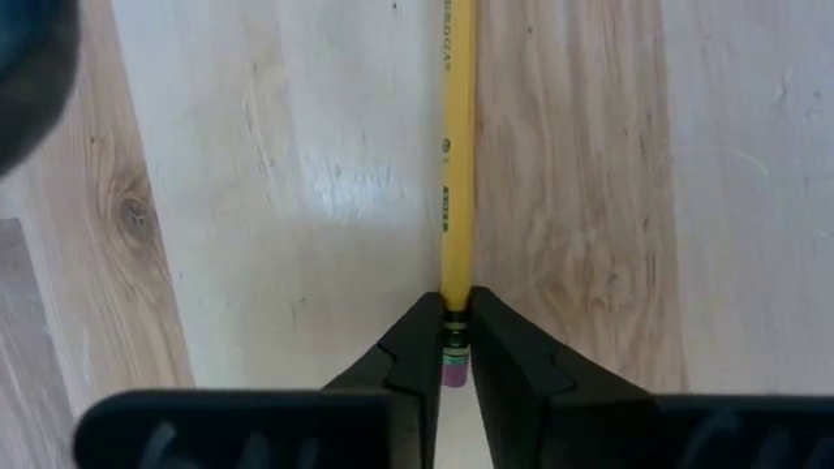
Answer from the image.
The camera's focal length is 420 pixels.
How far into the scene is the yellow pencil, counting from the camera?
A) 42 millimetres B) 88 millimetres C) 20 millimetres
B)
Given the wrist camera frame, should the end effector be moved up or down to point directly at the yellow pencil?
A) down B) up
B)
